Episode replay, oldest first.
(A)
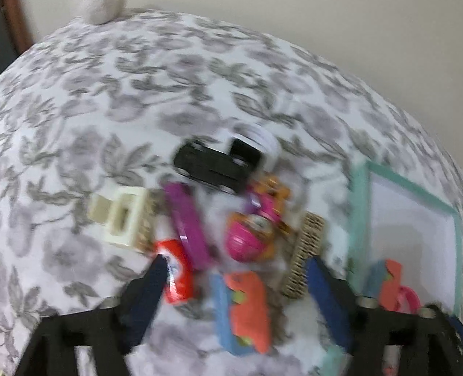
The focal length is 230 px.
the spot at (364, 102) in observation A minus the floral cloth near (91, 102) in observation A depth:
7.6 centimeters
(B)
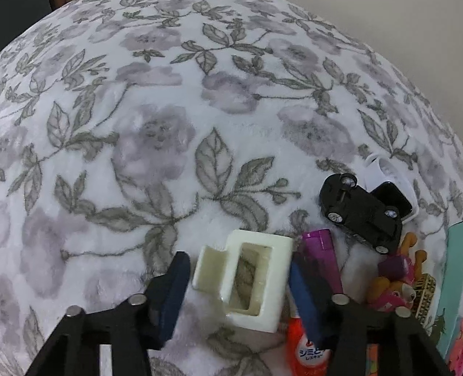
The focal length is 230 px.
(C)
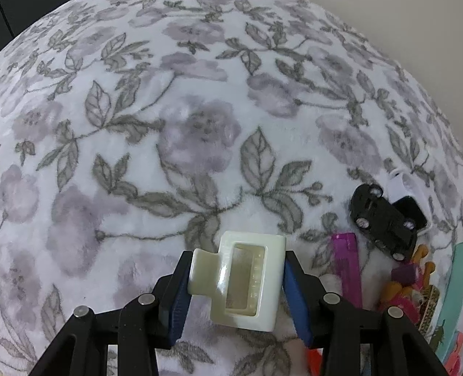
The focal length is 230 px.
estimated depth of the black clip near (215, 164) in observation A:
20.0 centimeters
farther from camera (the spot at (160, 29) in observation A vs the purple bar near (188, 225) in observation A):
The spot at (160, 29) in observation A
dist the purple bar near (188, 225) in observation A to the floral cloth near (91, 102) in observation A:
22.4 centimeters
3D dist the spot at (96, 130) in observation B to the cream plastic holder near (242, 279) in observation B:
15.3 centimeters
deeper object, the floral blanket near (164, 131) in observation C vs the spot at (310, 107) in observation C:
The spot at (310, 107) in observation C
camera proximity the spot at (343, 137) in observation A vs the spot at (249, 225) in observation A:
The spot at (249, 225) in observation A
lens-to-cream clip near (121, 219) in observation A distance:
17.0 centimeters
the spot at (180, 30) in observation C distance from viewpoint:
21.2 centimeters
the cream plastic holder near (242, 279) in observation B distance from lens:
11.2 centimeters
